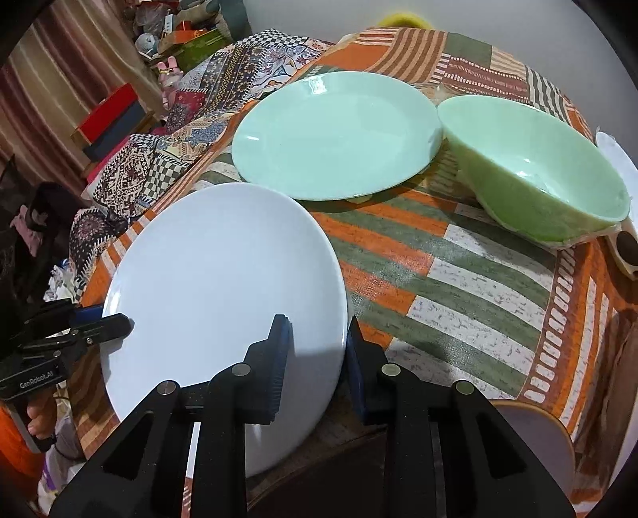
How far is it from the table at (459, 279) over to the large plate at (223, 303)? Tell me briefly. Looks like 134 mm.
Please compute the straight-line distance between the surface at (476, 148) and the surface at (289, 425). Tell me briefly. Around 149 mm, point to point.
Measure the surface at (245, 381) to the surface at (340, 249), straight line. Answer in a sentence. The distance is about 92 mm.
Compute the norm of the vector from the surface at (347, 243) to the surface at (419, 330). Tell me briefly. Roughly 65 mm in a straight line.
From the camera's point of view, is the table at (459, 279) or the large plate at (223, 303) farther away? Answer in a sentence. I'd go with the large plate.
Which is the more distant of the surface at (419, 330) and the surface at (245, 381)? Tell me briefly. The surface at (419, 330), by depth.
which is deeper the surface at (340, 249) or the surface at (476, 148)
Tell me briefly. Probably the surface at (340, 249).
